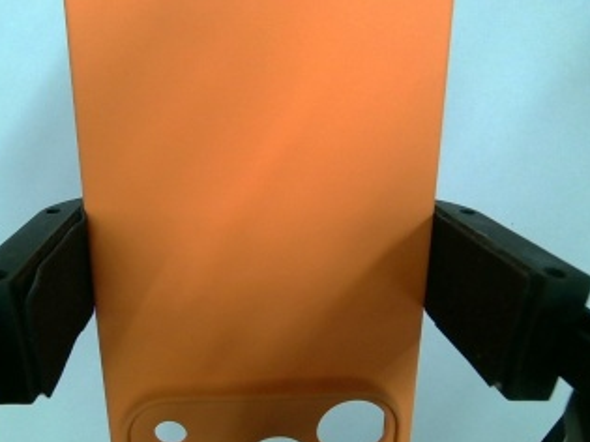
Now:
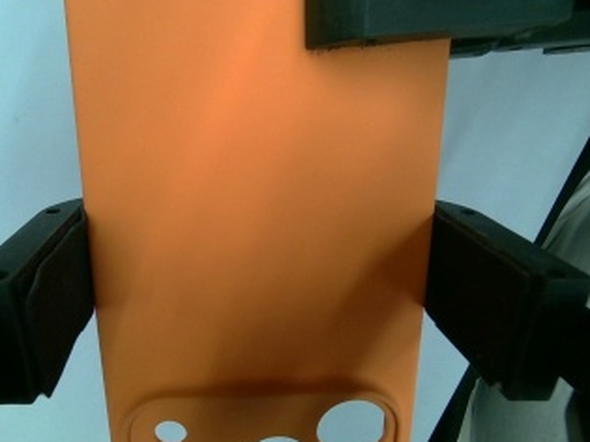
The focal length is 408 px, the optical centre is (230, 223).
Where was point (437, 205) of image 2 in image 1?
on the gripper
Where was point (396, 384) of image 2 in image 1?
moved
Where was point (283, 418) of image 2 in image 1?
moved
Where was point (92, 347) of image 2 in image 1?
hidden
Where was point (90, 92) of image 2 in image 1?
moved
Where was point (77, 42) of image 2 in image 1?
moved
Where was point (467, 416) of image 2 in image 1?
out of view
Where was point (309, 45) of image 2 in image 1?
moved
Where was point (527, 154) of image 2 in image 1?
out of view
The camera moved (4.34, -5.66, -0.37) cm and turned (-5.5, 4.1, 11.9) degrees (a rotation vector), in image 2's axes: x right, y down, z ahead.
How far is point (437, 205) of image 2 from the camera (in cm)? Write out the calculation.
Same point in image 1: it moves with the camera, so can't triangulate
Estimated depth ≈ 8.6 cm
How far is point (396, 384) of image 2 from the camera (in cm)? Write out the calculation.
Same point in image 1: it moved, so can't triangulate
Estimated depth ≈ 9.3 cm
